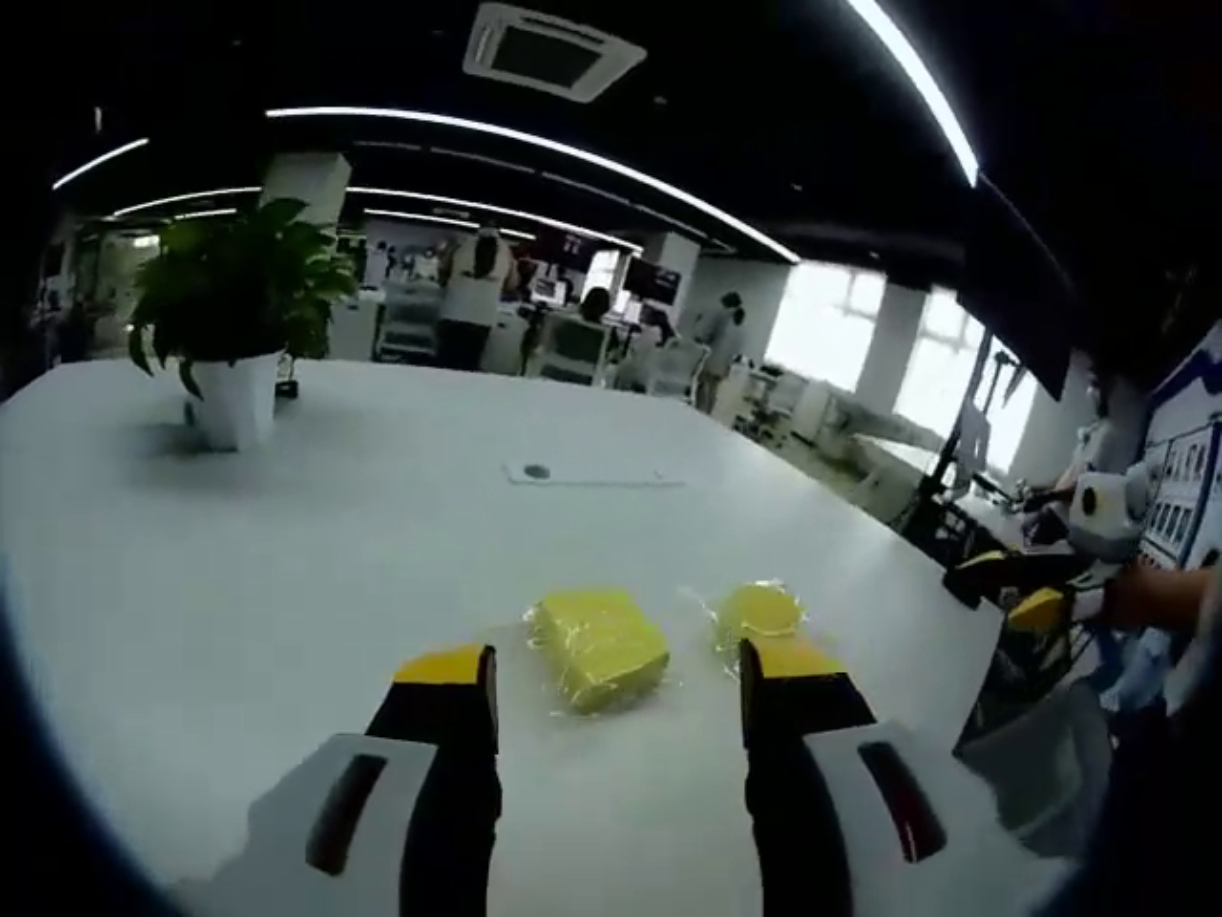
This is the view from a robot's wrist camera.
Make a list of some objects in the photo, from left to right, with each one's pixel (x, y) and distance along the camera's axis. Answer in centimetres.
office chair: [407, 331]; 270.9 cm
computer monitor: [550, 291]; 338.7 cm
black television screen: [554, 247]; 315.5 cm
office chair: [575, 350]; 265.2 cm
yellow sponge block: [604, 652]; 25.2 cm
black television screen: [648, 281]; 358.9 cm
office chair: [678, 363]; 326.2 cm
yellow sponge block: [764, 610]; 33.7 cm

